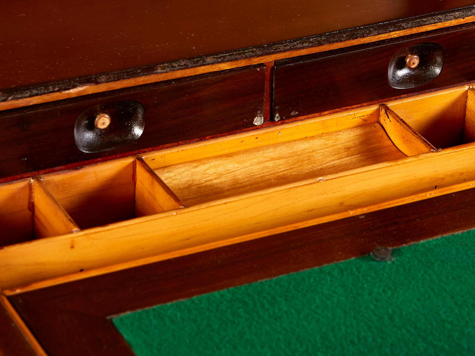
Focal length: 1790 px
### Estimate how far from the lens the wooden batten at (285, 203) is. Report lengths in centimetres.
100.4

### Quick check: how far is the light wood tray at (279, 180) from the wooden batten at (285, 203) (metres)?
0.106

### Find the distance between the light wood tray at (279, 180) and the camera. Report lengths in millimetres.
1109

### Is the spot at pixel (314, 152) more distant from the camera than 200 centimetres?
no

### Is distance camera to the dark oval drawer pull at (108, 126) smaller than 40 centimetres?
no

